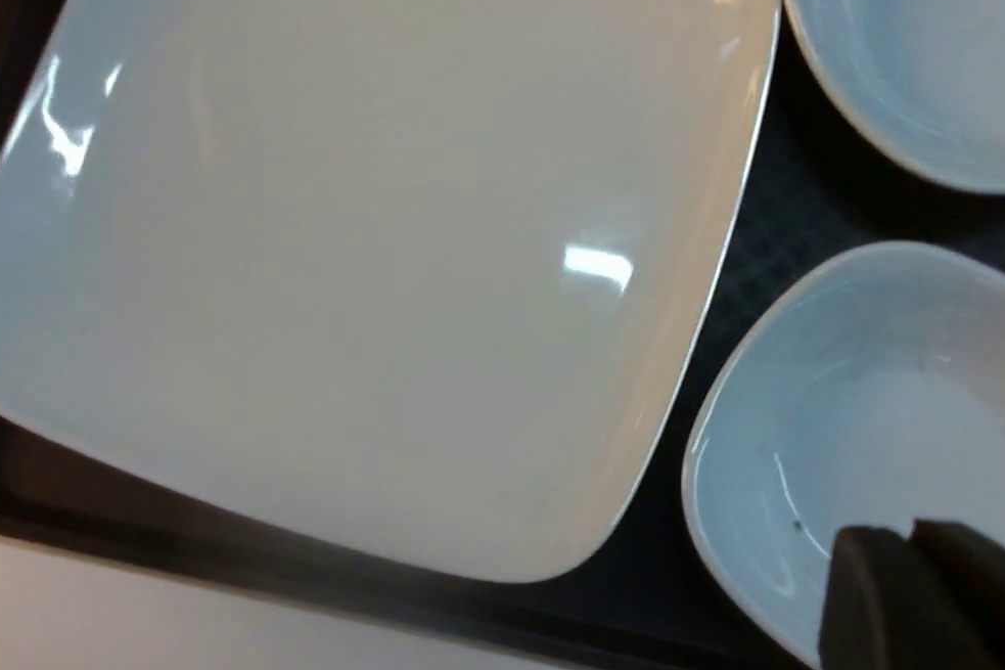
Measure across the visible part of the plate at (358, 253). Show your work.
Actual size ≈ 24.9 cm
Edge pixels: (23, 101), (708, 300)
Apparent size = √((708 − 23)² + (300 − 101)²) = 713 px
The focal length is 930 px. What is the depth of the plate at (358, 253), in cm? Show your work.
Depth = focal length × actual size ÷ apparent size = 930 × 24.9 ÷ 713 = 32.5 cm
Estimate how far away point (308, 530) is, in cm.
30.6
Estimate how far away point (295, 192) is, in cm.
32.6
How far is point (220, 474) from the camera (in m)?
0.31
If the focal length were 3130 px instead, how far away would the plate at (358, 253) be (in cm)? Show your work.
Depth = focal length × actual size ÷ apparent size = 3130 × 24.9 ÷ 713 = 109.3 cm
